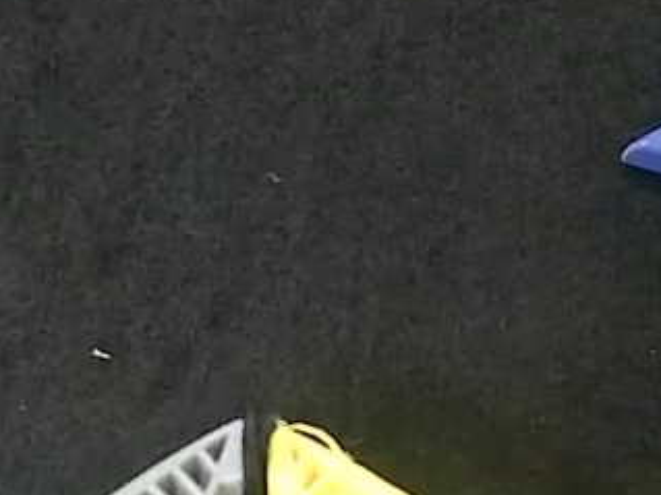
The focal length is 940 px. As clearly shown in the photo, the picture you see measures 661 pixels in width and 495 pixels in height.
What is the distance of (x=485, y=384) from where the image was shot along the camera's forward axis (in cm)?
16.4

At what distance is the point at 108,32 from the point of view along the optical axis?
0.603 feet

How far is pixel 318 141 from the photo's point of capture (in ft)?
0.586

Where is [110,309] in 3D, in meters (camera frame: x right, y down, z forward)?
(-0.039, 0.011, 0.165)

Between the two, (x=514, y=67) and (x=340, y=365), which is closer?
(x=340, y=365)

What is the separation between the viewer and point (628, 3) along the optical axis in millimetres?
193

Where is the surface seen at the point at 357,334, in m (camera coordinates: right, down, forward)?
(0.005, 0.015, 0.166)

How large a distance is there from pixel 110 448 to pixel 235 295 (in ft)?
0.112

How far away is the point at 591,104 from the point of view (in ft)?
0.605

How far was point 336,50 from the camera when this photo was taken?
18.6 cm

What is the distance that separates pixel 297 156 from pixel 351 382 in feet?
0.144

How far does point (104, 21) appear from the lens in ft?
0.606

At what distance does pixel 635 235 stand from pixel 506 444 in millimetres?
47

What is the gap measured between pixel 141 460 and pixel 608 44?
119mm

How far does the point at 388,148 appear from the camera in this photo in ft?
0.587

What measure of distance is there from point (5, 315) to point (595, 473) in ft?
0.347

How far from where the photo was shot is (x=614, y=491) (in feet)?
0.524

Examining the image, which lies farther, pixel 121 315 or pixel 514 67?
pixel 514 67

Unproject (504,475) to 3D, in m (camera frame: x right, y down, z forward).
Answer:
(0.030, 0.039, 0.159)

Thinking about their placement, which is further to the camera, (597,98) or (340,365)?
(597,98)

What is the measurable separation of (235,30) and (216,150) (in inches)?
1.02
